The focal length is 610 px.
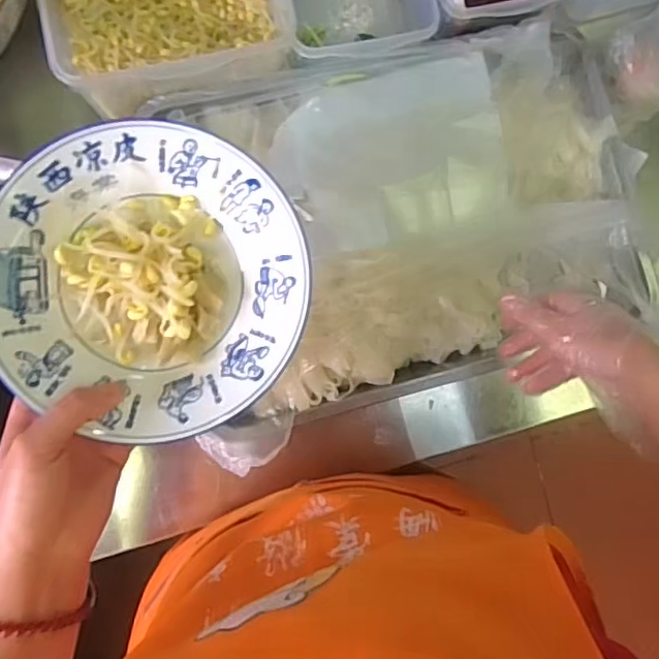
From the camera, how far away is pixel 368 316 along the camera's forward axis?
572mm

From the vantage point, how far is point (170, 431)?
0.395m

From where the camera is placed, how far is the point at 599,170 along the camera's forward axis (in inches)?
24.50

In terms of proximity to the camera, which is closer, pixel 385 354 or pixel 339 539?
pixel 339 539

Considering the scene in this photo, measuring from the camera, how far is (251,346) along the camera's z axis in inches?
16.34

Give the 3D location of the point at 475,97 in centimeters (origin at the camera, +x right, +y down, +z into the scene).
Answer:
(14.2, -22.5, 57.6)

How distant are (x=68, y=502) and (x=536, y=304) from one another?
0.373m

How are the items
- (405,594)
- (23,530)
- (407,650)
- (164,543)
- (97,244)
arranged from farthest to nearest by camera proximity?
(164,543) → (97,244) → (23,530) → (405,594) → (407,650)

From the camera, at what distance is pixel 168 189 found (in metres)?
0.412

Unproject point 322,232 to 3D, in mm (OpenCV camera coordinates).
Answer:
(-6, -87, 546)

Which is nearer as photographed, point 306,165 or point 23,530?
point 23,530

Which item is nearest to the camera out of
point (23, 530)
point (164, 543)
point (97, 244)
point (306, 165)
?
point (23, 530)

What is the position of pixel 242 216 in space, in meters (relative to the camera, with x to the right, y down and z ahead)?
(-0.060, -0.078, 0.417)

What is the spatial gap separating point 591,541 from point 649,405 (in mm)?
1084

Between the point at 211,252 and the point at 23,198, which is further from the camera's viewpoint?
the point at 211,252

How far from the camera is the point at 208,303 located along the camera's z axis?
0.418 metres

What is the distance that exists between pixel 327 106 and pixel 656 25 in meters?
0.334

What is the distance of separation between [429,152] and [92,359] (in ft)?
1.171

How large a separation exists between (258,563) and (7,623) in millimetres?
139

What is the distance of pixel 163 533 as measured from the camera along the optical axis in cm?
63.5

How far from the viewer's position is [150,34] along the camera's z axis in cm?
57.9

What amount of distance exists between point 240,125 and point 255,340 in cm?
27.2

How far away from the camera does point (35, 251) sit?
15.30 inches
